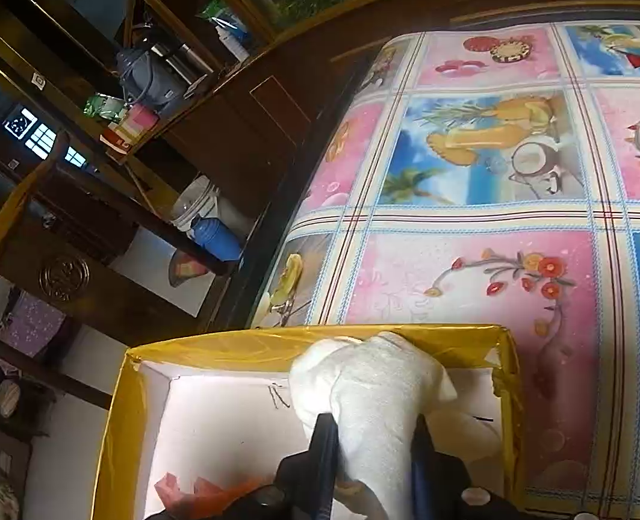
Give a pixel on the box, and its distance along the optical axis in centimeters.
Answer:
(205, 350), 18.8 centimeters

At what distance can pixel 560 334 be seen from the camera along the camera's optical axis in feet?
0.434

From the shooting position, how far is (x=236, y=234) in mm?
1631

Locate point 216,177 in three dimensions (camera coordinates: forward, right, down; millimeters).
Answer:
(1580, -462, -378)

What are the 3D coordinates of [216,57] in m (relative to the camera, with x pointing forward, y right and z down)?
(1.218, -0.407, -0.781)

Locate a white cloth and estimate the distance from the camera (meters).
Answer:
(373, 389), 0.101 meters

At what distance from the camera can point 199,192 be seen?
1.737 metres

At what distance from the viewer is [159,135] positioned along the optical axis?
142.3 centimetres

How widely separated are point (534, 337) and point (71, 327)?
12.691 feet

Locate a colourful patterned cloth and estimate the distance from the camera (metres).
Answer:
(554, 185), 0.177 metres

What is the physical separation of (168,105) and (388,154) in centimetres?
137.2

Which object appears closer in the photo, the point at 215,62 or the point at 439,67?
the point at 439,67

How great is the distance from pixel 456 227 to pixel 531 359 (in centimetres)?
8.9

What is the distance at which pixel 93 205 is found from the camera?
2965mm

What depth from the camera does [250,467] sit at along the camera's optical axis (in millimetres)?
170

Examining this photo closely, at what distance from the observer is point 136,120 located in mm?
1482

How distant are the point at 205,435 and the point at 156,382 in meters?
0.056

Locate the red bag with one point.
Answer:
[198, 495]

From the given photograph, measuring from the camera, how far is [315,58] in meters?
1.123

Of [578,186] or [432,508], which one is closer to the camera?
[432,508]

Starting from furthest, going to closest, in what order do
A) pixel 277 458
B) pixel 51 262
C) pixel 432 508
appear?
pixel 51 262, pixel 277 458, pixel 432 508
